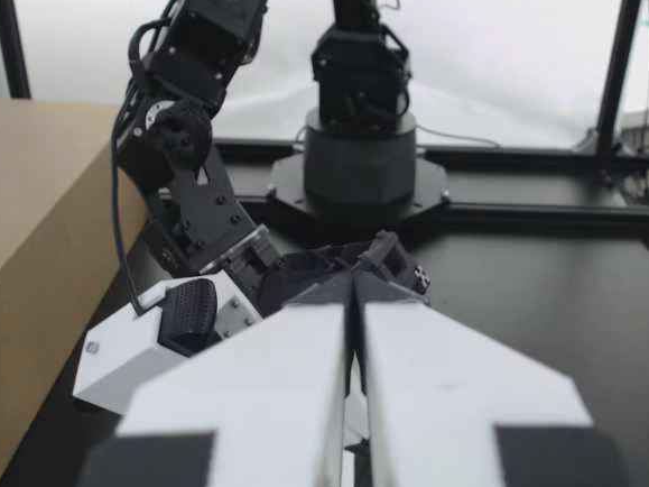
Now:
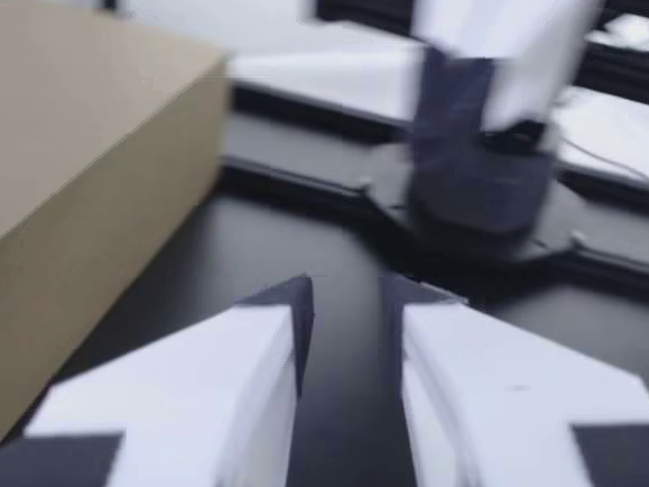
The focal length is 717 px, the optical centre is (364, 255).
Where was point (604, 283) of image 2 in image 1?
[473, 224]
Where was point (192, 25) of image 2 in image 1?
[96, 98]
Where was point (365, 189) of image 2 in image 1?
[272, 193]
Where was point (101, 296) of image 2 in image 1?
[84, 306]
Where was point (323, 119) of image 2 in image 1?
[225, 152]
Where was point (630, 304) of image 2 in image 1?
[494, 234]
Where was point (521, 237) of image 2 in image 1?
[405, 202]
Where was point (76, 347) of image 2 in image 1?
[75, 346]
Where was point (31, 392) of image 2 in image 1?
[51, 379]
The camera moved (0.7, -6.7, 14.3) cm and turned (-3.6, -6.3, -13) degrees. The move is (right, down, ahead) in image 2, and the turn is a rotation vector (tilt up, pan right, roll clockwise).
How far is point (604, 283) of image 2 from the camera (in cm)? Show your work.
Match in image 1: (473, 224)
Lens distortion: small
Corrected for the turn = (473, 224) rotated by (3.6, 6.3, 13) degrees = (565, 213)
Disparity in y = 213 - 283 = -70 px
Pixels from centre = 213 - 255 = -42 px
Depth = (focal length * move down - pixels from centre * move ahead) / disparity = (717 * (-6.7) - (-42) * 14.3) / (-70) = (-4803.9 - (-600.6)) / (-70) = -4203.3 / (-70) = 60.0 cm
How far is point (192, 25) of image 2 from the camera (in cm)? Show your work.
Match in image 1: (96, 98)
Lens distortion: small
Corrected for the turn = (96, 98) rotated by (3.6, 6.3, 13) degrees = (224, 9)
Disparity in x = 224 - 192 = 32 px
Pixels from centre = 224 - 364 = -140 px
Depth = (focal length * move right - pixels from centre * move ahead) / disparity = (717 * 0.7 - (-140) * 14.3) / 32 = (501.9 - (-2002)) / 32 = 2503.9 / 32 = 78.2 cm
